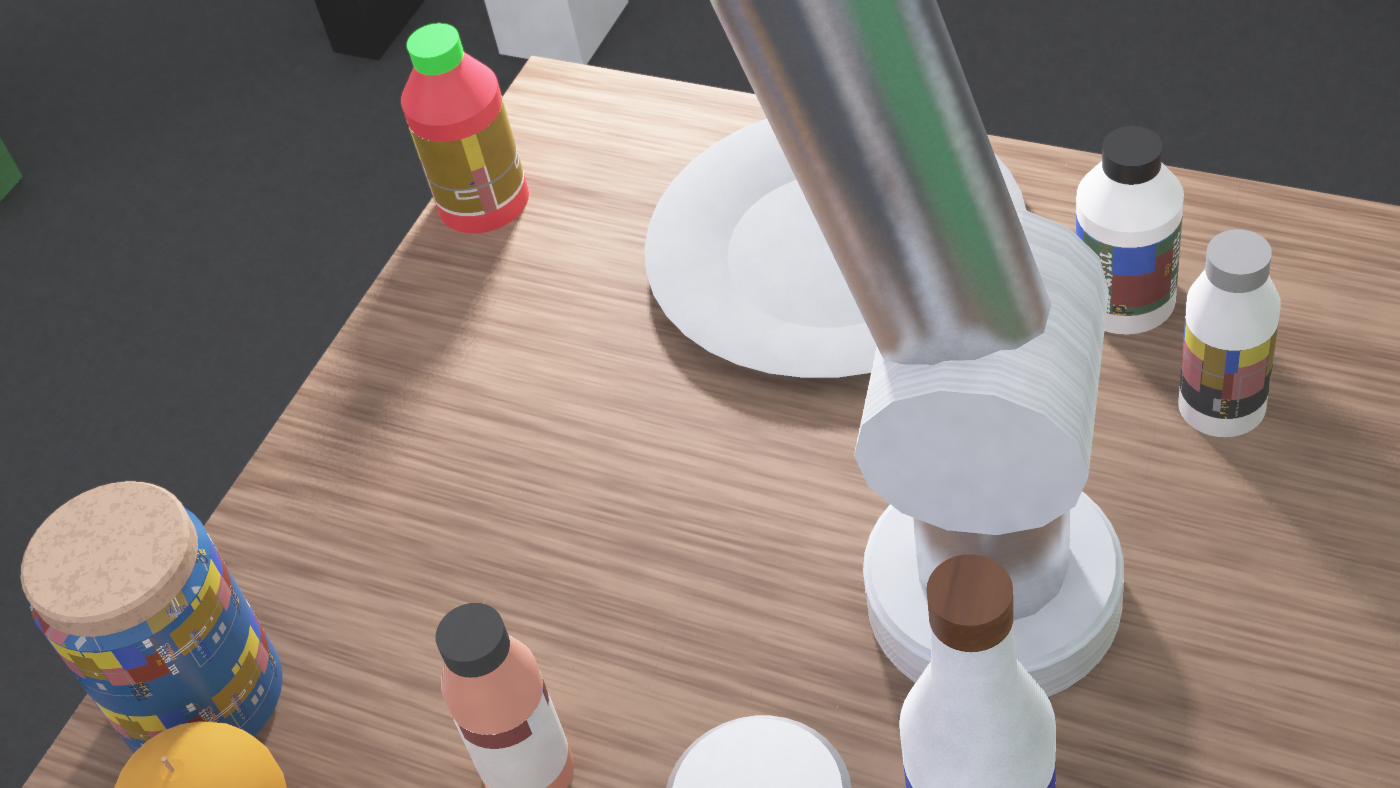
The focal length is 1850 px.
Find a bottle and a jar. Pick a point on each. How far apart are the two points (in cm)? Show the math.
Bottle: at (1229, 337), depth ≈ 90.3 cm
Jar: at (149, 614), depth ≈ 82.9 cm
Gap in the image plane ≈ 52.0 cm
Depth gap = 90.3 - 82.9 = 7.4 cm
Distance = √(gap in the image plane² + depth gap²) = √(52.0² + 7.4²) = 52.5 cm
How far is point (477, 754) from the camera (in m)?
0.843
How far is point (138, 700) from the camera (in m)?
0.863
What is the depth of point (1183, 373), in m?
0.951
